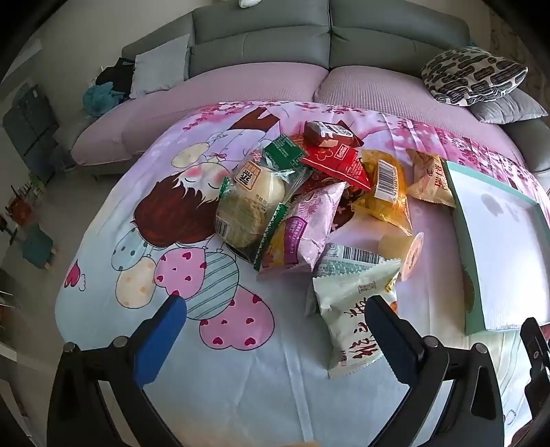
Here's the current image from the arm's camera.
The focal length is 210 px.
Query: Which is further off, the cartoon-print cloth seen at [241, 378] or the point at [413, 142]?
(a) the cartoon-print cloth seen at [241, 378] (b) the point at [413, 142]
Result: (b)
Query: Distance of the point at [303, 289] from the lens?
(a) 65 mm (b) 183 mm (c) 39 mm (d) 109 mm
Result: (b)
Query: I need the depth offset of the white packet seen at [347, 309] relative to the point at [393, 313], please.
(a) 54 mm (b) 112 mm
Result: (a)
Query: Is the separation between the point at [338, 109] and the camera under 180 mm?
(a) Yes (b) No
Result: (b)
